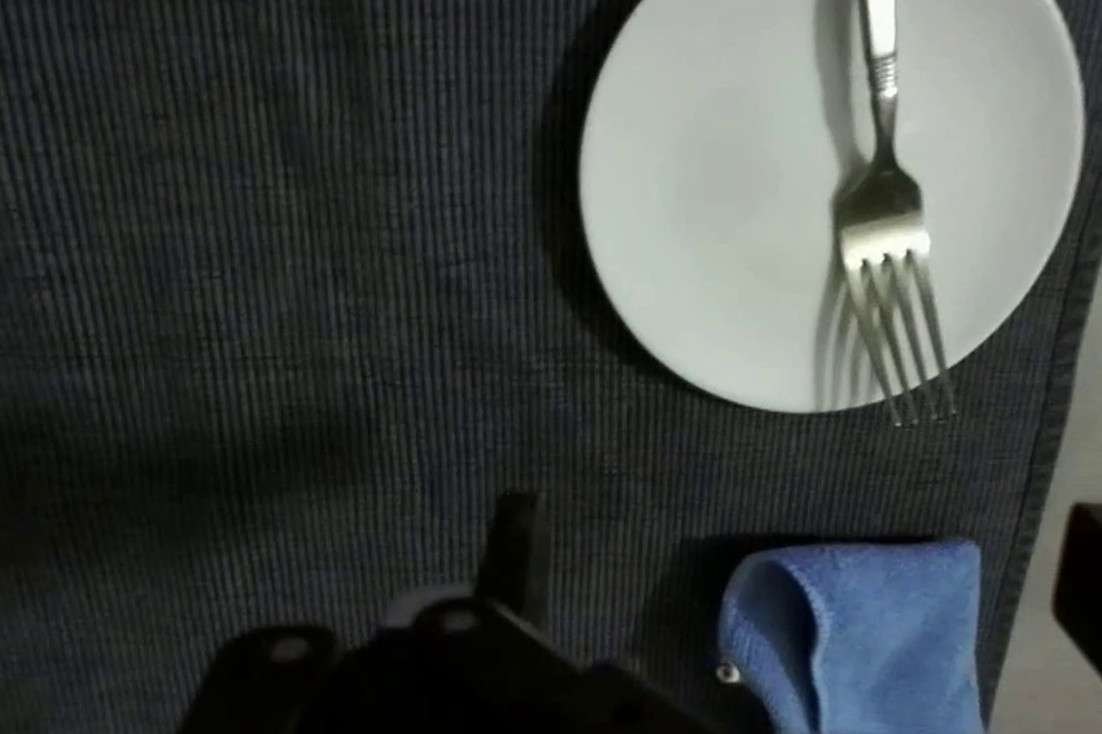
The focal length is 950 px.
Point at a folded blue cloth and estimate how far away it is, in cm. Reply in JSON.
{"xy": [906, 642], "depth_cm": 30.4}
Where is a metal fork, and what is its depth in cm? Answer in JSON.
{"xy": [884, 201], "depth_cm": 26.1}
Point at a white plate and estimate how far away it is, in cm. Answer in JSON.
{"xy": [711, 186], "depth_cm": 26.0}
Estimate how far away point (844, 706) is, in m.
0.296
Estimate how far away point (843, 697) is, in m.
0.296
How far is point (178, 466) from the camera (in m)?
0.286
